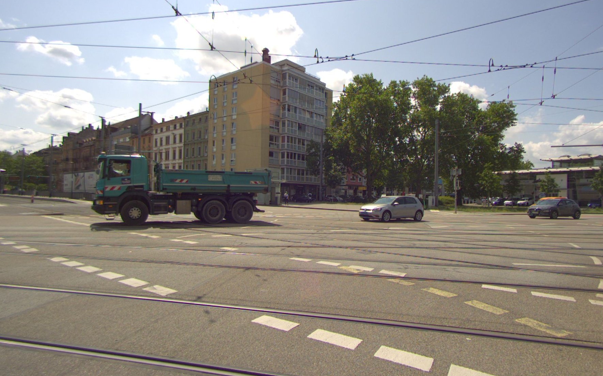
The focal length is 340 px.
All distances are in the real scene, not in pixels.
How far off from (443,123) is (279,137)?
26.8 metres

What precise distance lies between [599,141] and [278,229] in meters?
29.7

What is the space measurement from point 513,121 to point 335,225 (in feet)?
177

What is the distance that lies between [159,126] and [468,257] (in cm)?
8236

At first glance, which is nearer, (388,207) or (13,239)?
(13,239)

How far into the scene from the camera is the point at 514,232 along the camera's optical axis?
13119 millimetres

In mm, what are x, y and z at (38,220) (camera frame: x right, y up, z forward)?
(-11292, -1322, 14257)

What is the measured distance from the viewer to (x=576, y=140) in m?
28.9

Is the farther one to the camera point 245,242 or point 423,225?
point 423,225

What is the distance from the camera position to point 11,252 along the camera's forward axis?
280 inches

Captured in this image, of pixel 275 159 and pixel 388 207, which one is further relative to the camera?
pixel 275 159

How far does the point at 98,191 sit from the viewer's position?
1460 inches

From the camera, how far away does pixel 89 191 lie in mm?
39239

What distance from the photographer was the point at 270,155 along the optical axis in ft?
191

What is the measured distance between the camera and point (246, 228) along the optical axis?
12505mm

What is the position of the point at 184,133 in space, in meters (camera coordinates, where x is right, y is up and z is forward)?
(-25.25, 11.32, 72.04)

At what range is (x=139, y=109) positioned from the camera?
30668 millimetres

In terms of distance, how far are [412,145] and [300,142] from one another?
66.3 feet

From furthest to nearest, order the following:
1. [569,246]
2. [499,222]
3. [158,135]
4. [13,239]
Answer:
[158,135], [499,222], [569,246], [13,239]

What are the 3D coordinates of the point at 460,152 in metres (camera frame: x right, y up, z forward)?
(27.75, 5.98, 58.91)

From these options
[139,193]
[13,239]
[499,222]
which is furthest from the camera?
[499,222]

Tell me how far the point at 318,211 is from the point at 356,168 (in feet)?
142

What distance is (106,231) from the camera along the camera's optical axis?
36.3 ft
